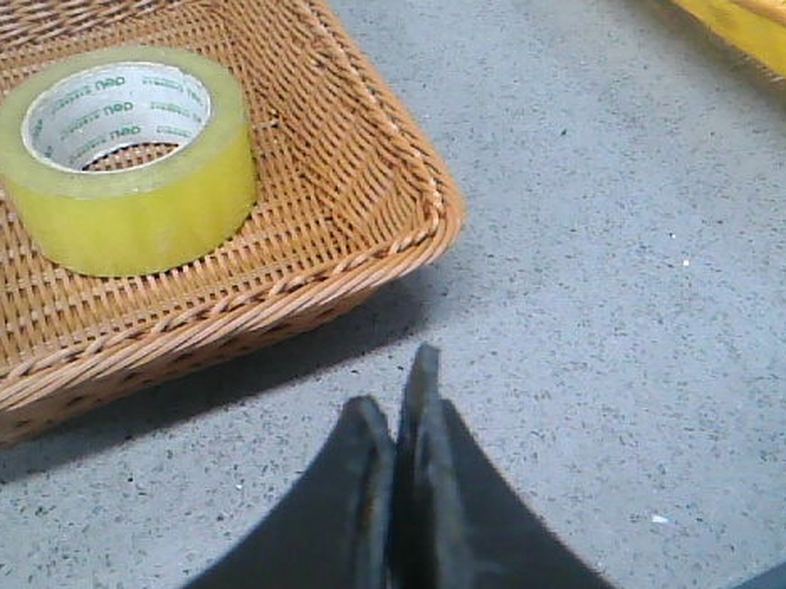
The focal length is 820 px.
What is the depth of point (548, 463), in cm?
32.3
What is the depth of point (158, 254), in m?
0.363
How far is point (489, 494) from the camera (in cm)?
9.1
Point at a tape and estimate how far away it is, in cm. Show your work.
Location: (143, 218)
Opposite edges: (4, 185), (248, 136)
Apparent span = sqrt((248 - 4)^2 + (185 - 136)^2) = 249 px
Real span: about 10.2 cm
Depth = focal length * real span / apparent span = 820 * 10.2 / 249 = 33.6 cm
